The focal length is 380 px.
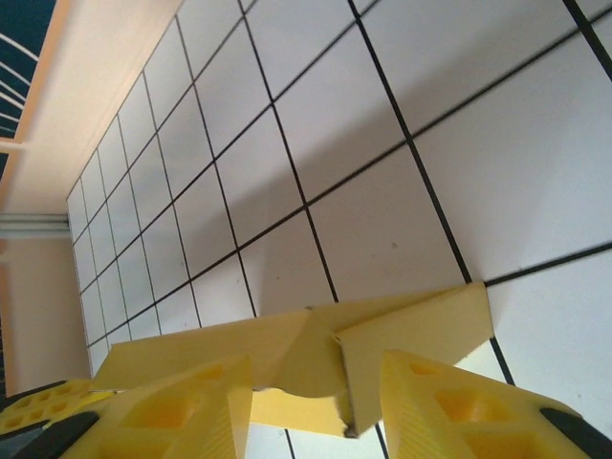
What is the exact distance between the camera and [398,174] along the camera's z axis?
0.25m

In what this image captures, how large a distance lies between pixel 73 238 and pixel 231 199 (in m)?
0.54

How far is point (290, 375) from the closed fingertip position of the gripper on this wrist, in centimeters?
2.7

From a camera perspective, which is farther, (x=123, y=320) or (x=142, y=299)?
(x=123, y=320)

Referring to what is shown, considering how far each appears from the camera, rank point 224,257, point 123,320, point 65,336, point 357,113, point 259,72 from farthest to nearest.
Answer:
point 65,336
point 123,320
point 224,257
point 259,72
point 357,113

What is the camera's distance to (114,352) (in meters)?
0.24

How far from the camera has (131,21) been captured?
0.44 meters

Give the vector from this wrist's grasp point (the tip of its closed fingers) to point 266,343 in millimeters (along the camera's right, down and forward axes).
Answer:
(-16, 5, 42)

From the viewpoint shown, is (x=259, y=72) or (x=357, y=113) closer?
(x=357, y=113)

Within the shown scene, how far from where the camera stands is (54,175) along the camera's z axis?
0.67m

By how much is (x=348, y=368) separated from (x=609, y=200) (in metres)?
0.15

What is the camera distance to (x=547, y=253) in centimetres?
19.1

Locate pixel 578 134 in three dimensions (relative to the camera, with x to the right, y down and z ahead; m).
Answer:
(0.132, -0.048, 0.181)

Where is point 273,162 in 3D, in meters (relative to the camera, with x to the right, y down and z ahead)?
(-0.028, -0.062, 0.331)

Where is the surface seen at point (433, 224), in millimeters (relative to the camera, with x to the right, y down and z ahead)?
(79, -6, 232)

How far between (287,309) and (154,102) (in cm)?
33.6

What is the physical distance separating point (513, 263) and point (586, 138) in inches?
2.73

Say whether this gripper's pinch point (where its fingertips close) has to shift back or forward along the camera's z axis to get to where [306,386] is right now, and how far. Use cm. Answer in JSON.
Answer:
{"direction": "forward", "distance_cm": 2.2}

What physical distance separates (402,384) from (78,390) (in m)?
0.25

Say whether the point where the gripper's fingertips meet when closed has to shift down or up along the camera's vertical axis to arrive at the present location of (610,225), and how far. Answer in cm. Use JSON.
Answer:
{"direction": "up", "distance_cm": 3.8}

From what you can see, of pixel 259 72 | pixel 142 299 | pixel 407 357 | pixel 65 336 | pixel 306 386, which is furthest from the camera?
pixel 65 336

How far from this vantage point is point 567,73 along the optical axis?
183mm

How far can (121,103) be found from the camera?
557 millimetres

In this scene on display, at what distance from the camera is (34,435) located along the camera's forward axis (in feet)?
0.70

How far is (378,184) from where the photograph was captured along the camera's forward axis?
0.850ft

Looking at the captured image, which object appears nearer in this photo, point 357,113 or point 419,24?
point 419,24

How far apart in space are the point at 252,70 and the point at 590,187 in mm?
283
